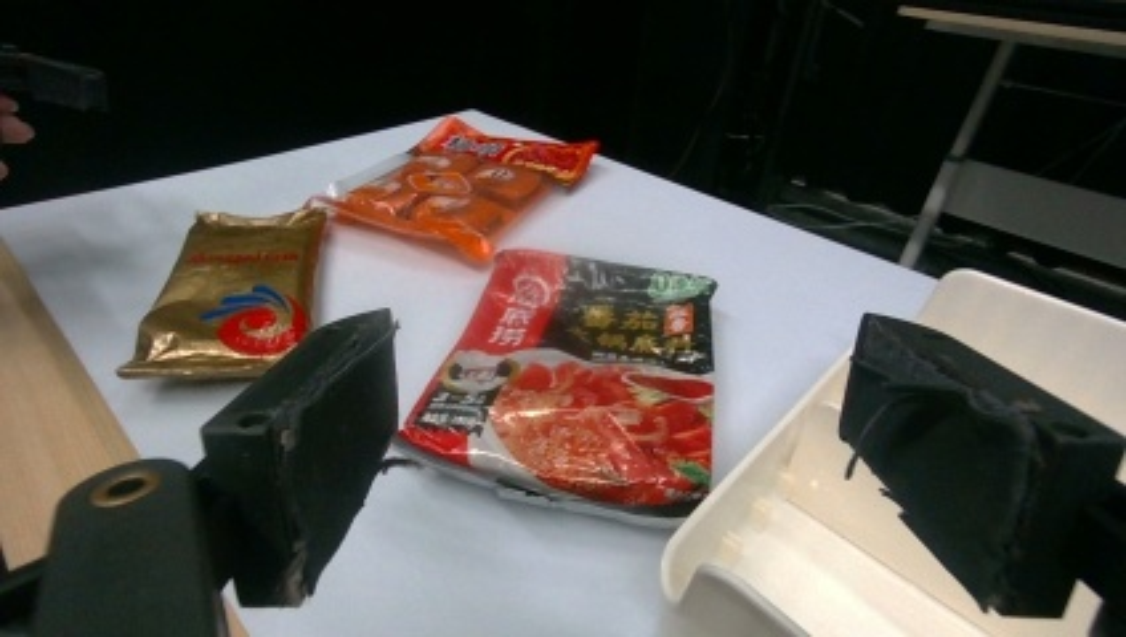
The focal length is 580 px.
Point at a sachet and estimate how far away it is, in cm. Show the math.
Position in the image: (585, 386)
Edges: (443, 361), (713, 406)
Span in pixels = sqrt((713 - 443)^2 + (406 - 361)^2) = 274 px
Real span ≈ 13.8 cm
Depth = focal length * real span / span in pixels = 580 * 13.8 / 274 = 29.2 cm
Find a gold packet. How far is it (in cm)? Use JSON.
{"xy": [235, 306], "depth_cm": 33.2}
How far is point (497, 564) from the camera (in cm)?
24.1
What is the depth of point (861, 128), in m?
2.00
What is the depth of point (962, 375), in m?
0.07
